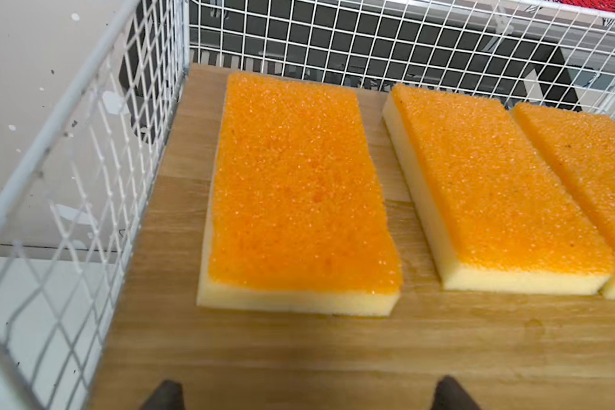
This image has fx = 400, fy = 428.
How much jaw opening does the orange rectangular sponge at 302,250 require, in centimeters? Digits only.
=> 7
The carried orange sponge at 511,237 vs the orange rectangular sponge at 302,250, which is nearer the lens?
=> orange rectangular sponge
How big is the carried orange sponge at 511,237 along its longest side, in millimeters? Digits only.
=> 120
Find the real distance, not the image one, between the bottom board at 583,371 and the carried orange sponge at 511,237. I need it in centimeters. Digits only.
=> 5
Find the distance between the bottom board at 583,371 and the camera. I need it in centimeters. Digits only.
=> 15
